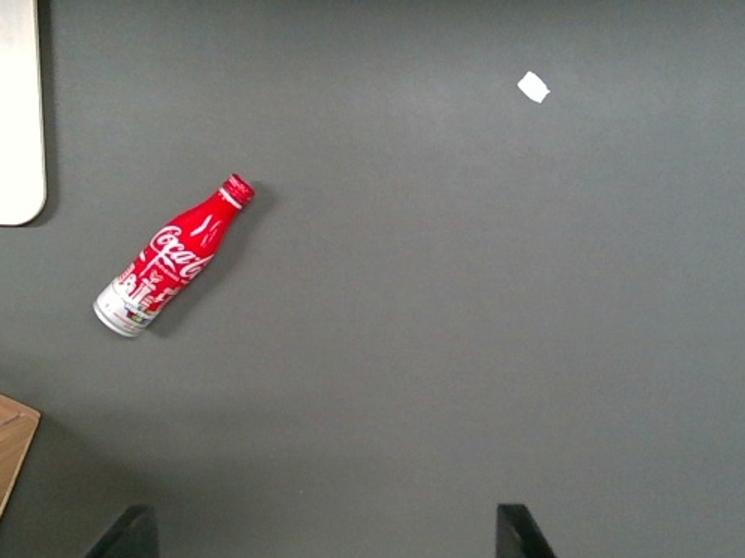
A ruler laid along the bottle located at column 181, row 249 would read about 0.187 m.
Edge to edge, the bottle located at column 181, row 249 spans 0.052 m.
